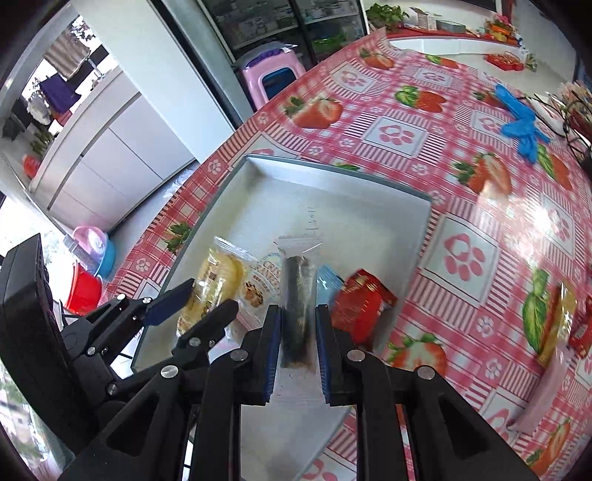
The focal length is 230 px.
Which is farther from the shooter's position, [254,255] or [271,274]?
[254,255]

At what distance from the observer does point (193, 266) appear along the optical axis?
231 millimetres

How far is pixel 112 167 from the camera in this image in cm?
94.4

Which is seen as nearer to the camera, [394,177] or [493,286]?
[493,286]

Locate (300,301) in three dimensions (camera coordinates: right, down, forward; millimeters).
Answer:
(1, 26, 118)

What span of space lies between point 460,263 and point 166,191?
4.978 ft

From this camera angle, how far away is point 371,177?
0.186 m

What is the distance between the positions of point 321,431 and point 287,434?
0.030 metres

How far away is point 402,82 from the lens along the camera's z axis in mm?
292

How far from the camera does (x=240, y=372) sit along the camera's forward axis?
71mm

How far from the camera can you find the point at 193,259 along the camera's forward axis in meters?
0.229

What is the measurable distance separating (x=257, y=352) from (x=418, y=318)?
140mm

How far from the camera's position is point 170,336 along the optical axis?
0.217 m

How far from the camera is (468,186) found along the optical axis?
18.9 cm

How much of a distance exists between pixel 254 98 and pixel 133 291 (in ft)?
3.508

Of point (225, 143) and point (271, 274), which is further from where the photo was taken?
point (225, 143)

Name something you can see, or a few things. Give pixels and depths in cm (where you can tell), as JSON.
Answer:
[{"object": "red packet", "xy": [357, 307], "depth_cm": 15.3}, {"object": "strawberry tablecloth", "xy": [463, 207], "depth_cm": 18.3}, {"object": "clear sleeve", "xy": [298, 296]}]

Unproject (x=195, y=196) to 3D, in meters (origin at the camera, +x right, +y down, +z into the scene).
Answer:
(-0.123, -0.068, 0.249)
